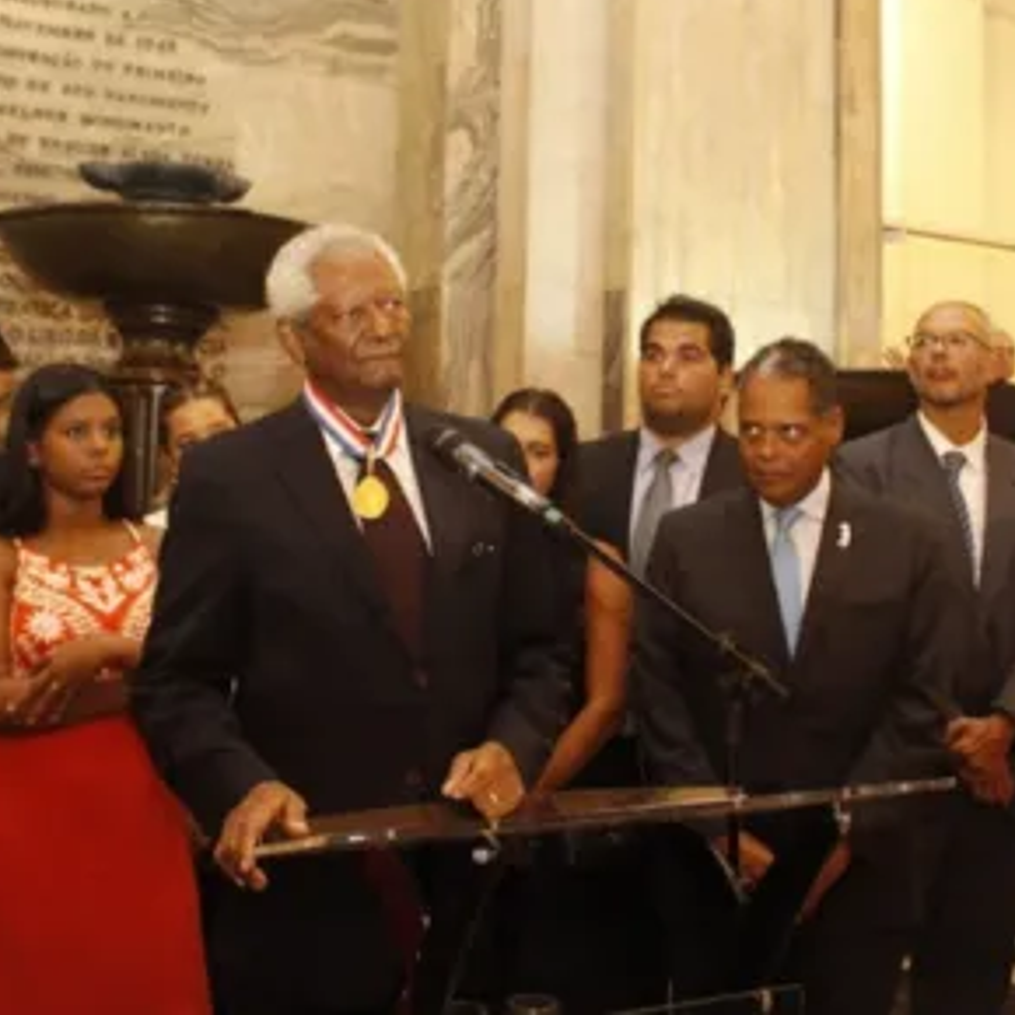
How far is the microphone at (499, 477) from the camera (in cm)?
250.7
